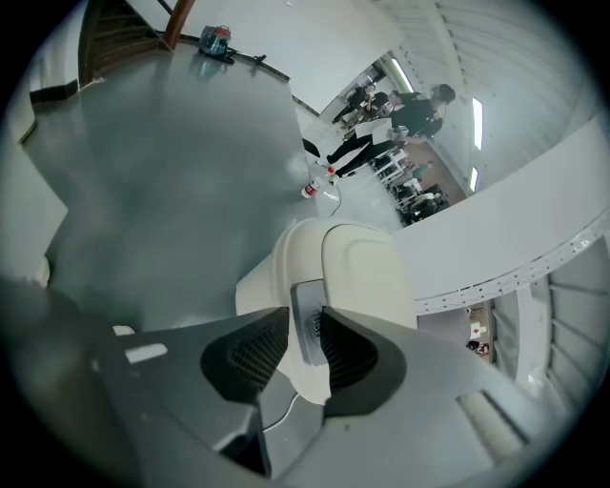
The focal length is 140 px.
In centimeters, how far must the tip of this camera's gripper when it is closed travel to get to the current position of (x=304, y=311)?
1.2

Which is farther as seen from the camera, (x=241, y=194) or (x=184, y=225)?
(x=241, y=194)

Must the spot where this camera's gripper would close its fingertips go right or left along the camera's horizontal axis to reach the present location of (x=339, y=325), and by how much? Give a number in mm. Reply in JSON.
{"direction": "right", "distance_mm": 30}

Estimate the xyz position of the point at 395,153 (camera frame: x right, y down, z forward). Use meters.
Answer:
(2.734, -2.596, 3.540)

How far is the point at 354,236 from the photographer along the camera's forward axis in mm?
164

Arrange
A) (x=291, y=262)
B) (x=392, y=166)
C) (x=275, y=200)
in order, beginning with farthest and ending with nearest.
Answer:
(x=392, y=166)
(x=275, y=200)
(x=291, y=262)

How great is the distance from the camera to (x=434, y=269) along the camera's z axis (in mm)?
305

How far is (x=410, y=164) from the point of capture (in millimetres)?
3869

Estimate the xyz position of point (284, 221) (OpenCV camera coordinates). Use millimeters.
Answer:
(-92, -85, 660)

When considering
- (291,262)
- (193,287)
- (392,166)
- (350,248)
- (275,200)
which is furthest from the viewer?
(392,166)

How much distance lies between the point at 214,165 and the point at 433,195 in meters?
5.671

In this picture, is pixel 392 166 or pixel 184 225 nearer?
pixel 184 225

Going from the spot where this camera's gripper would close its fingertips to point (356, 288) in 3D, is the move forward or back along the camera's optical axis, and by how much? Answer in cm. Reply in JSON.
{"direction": "forward", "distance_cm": 3.1}

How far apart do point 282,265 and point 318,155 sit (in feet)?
4.824

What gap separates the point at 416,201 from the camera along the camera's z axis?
12.882ft

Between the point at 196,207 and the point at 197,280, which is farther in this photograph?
the point at 196,207

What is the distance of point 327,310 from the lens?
0.337 ft

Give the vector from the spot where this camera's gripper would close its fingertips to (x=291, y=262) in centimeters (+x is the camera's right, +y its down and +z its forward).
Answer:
(-0.5, -3.3, 1.9)

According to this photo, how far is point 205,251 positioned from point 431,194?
226.37 inches

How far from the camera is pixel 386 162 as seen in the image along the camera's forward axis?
3979 mm

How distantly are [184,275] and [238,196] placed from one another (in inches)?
14.40

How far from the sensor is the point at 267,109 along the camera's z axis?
1035mm

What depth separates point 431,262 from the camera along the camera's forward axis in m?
0.312

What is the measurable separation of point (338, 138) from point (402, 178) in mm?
2629

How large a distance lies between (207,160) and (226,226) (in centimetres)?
33.7

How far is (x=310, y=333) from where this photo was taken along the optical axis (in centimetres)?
10.9

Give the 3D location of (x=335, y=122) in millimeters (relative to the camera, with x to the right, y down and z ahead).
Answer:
(946, -3515, 3553)
